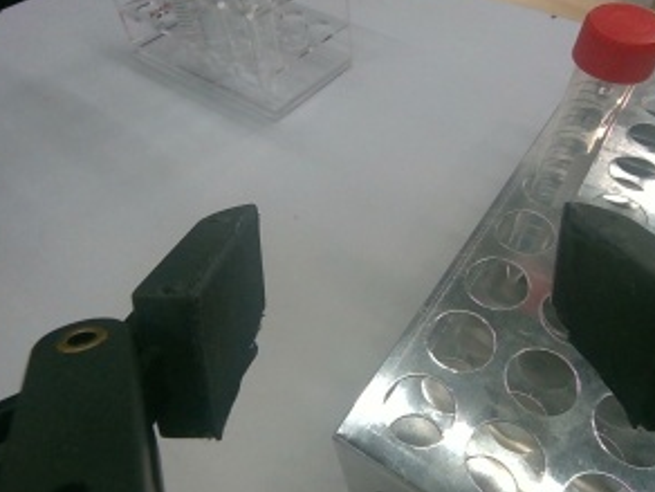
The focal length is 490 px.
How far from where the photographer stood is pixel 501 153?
0.28 m

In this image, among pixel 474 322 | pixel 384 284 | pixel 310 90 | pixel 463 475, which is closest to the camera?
pixel 463 475

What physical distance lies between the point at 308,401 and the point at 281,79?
0.23 meters

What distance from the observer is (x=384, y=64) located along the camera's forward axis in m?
0.35

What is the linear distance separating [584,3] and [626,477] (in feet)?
1.48

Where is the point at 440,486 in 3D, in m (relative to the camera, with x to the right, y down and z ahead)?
(0.027, 0.056, 0.112)

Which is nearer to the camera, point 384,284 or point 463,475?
point 463,475

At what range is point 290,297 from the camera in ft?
0.77

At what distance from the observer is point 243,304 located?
3.52 inches

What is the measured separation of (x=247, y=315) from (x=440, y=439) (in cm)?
6.1

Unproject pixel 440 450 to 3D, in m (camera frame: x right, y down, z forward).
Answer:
(0.028, 0.050, 0.117)

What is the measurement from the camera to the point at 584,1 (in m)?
0.43

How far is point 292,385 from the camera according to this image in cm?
20.8

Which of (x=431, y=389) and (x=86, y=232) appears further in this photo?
(x=86, y=232)

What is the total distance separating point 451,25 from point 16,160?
0.32m

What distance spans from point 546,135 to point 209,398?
16.1cm

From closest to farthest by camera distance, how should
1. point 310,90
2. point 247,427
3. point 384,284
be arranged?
point 247,427, point 384,284, point 310,90

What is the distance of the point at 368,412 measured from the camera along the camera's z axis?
0.12m

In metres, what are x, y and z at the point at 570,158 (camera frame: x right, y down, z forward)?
(0.076, -0.027, 0.145)

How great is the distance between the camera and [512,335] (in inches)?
5.23

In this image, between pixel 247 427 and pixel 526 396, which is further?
pixel 247 427

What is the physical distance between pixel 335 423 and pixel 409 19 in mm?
327

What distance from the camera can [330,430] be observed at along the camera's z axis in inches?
7.66
